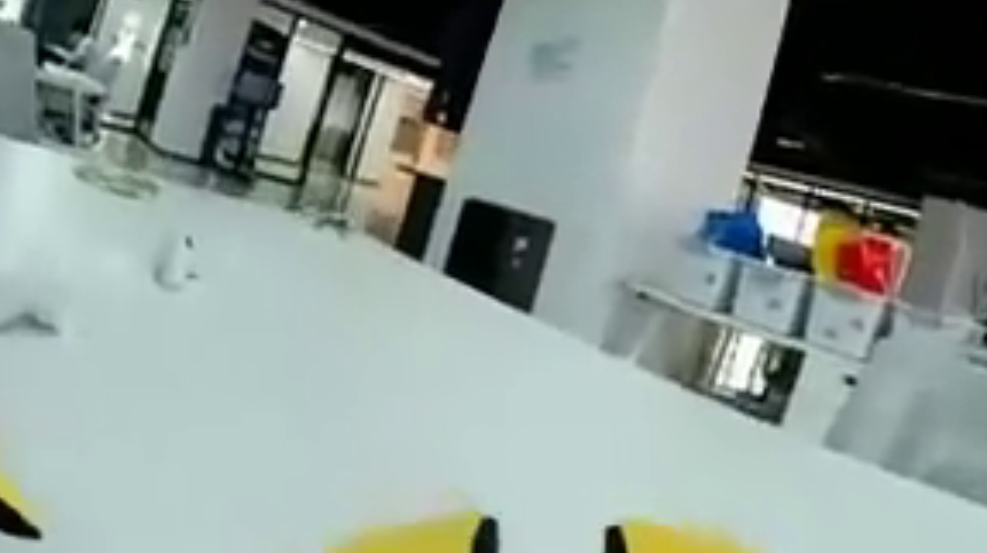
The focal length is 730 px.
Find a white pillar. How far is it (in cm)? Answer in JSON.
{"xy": [610, 125], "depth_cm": 311.2}
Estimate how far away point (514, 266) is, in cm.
296.1
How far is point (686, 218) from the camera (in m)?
3.38
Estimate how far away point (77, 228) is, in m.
0.90
